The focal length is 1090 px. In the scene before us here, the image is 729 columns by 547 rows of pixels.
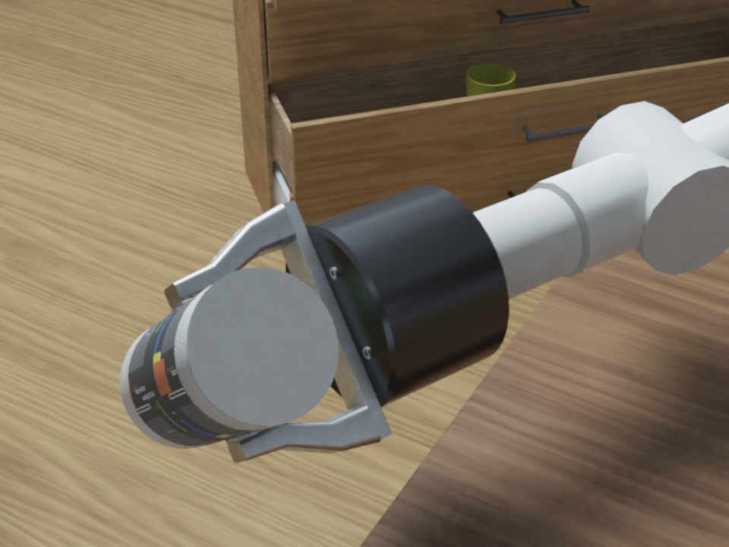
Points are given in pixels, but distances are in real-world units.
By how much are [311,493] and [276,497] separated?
0.04 metres

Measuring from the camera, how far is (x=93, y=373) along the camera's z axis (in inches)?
58.72

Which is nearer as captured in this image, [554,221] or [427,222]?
[427,222]

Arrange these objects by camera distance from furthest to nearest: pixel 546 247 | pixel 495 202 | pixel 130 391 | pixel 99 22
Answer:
pixel 99 22, pixel 495 202, pixel 546 247, pixel 130 391

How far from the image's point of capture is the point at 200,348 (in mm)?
349

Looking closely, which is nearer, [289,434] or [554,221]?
[289,434]

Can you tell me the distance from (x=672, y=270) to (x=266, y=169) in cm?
122.1

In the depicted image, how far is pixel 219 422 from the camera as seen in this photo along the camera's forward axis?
361mm

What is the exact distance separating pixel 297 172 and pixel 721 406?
1054 millimetres

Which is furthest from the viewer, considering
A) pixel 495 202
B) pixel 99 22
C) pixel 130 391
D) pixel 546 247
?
pixel 99 22

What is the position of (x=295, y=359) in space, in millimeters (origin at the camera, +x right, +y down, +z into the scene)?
(-23, 29, 362)

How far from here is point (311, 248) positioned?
43.9cm

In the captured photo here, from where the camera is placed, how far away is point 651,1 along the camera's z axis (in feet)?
5.61

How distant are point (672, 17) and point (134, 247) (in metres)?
0.93

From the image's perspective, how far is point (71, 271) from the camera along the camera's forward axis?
5.499 feet

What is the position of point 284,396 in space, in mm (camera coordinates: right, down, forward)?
(-26, 40, 357)

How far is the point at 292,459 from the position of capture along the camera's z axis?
4.479ft

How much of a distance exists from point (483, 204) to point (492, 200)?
16 millimetres

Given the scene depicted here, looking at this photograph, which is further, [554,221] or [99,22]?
[99,22]

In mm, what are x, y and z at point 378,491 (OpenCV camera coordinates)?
(17, 265, 1323)

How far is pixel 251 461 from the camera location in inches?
53.63

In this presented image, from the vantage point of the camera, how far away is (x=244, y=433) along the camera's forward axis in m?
0.38

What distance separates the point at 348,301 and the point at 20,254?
1387 mm
